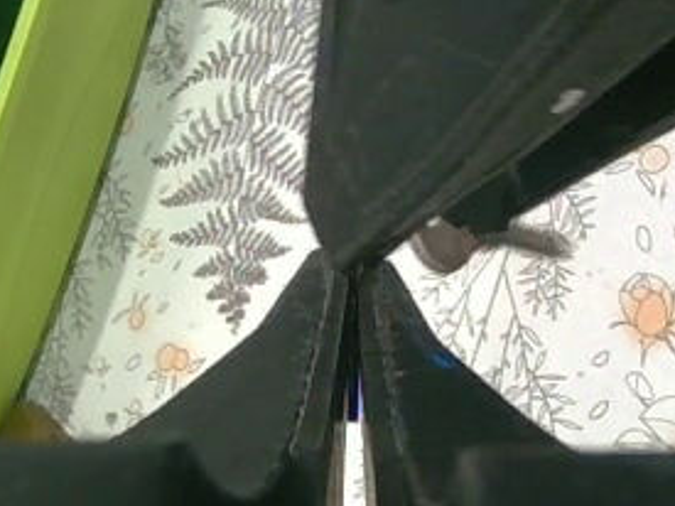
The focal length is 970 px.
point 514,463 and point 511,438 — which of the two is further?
point 511,438

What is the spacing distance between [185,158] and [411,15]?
31.0cm

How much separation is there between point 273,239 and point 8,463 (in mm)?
341

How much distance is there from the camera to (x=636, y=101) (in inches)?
4.99

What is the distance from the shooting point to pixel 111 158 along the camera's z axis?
1.414ft

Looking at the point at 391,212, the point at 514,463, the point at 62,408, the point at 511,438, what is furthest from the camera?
the point at 62,408

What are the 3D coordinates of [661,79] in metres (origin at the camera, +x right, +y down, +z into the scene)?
(0.043, -0.023, 0.123)

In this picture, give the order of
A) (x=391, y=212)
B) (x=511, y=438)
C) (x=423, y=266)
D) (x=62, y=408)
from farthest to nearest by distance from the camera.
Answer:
1. (x=62, y=408)
2. (x=423, y=266)
3. (x=391, y=212)
4. (x=511, y=438)

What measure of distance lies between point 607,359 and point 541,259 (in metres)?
0.039

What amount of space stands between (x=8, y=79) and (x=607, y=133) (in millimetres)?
274

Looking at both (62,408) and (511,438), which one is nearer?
(511,438)

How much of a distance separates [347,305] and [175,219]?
0.957 ft

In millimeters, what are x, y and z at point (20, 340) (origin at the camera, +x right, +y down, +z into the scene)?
(-133, 36, 415)

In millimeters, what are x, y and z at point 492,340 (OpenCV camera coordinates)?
(51, 28, 321)

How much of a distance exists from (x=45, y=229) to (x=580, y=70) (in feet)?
1.128

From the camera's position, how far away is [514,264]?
32.1 cm

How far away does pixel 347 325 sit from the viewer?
0.117 meters

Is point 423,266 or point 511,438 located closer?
point 511,438

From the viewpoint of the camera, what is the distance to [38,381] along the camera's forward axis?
432 millimetres

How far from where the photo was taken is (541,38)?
0.294 feet

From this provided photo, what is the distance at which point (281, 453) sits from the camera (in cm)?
7.6

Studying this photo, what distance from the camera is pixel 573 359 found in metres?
0.305

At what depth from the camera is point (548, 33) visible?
0.290 feet
